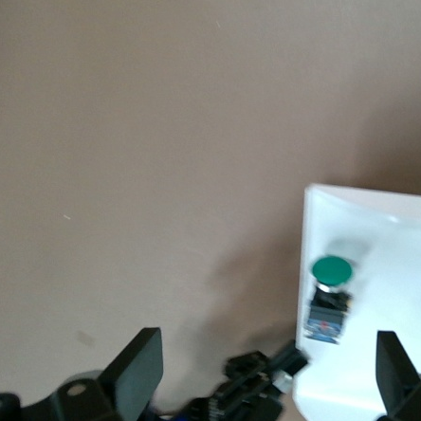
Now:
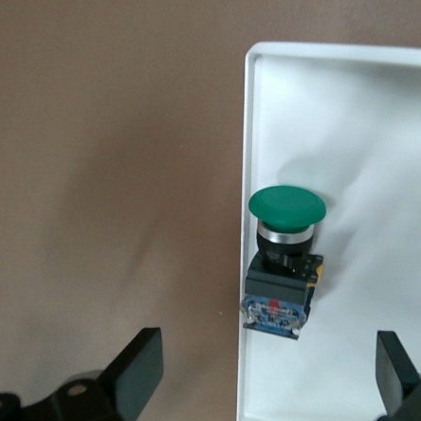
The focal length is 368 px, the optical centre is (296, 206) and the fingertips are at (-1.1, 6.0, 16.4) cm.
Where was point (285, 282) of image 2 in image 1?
[330, 312]
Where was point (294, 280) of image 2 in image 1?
[336, 310]
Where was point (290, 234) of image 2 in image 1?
[334, 287]
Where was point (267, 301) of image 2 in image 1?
[320, 322]
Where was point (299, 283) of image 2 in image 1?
[338, 312]
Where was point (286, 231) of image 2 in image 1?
[332, 285]
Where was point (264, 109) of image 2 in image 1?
[315, 214]
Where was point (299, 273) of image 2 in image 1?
[338, 307]
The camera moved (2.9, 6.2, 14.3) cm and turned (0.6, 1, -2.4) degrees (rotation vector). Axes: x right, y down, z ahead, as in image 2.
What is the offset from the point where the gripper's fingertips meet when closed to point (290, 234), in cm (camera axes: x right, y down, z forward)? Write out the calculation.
Match in image 1: (334, 287)
Lens distortion: small
Without the rotation = (334, 287) rotated by (-0.6, -1, 2.4) degrees = (324, 292)
Parallax in y = 292 - 234 = 58 px
Pixels from centre = 292 - 206 = 86 px
Depth = (focal length · move down - pixels from centre · move ahead) / parallax = (368 · 6.2 - 86 · 14.3) / 58 = (2281.6 - 1229.8) / 58 = 1051.8 / 58 = 18.1 cm
Right of the camera = (x - centre x) · depth / focal length = (290 - 296) · 18.1 / 368 = -0.3 cm
Down from the camera = (y - centre y) · depth / focal length = (234 - 206) · 18.1 / 368 = 1.4 cm
Offset = (right, down, depth) - fingertips = (-0.3, 1.4, 18.1) - (-1.1, 6.0, 16.4) = (0.8, -4.6, 1.7) cm
Between the fingers? no
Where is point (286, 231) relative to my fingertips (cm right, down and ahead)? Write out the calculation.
Match in image 1: (332, 285)
Lens distortion: small
Without the rotation = (332, 285) rotated by (-0.6, -1, 2.4) degrees = (322, 290)
Parallax in y = 290 - 231 = 59 px
Pixels from centre = 290 - 206 = 84 px
Depth = (focal length · move down - pixels from centre · move ahead) / parallax = (368 · 6.2 - 84 · 14.3) / 59 = (2281.6 - 1201.2) / 59 = 1080.4 / 59 = 18.3 cm
Right of the camera = (x - centre x) · depth / focal length = (286 - 296) · 18.3 / 368 = -0.5 cm
Down from the camera = (y - centre y) · depth / focal length = (231 - 206) · 18.3 / 368 = 1.2 cm
Offset = (right, down, depth) - fingertips = (-0.5, 1.2, 18.3) - (-1.1, 6.0, 16.4) = (0.6, -4.8, 1.9) cm
Between the fingers? no
